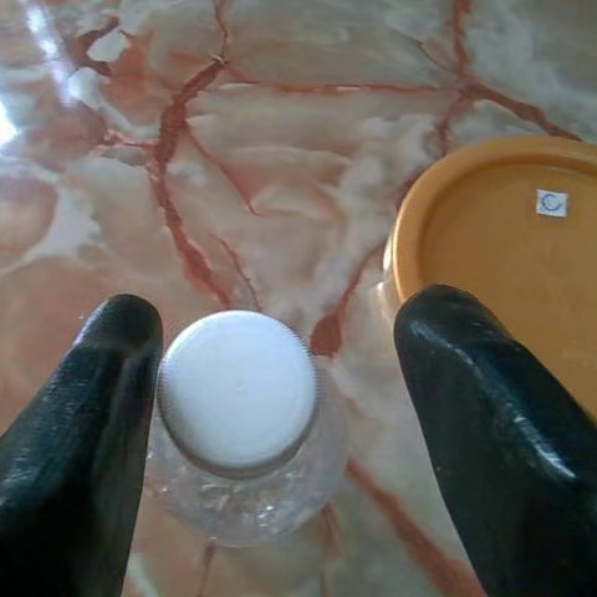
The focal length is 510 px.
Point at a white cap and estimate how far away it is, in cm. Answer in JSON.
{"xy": [238, 391], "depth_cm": 9.4}
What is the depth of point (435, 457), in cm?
8.7
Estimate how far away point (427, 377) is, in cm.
8.9
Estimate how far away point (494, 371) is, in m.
0.069
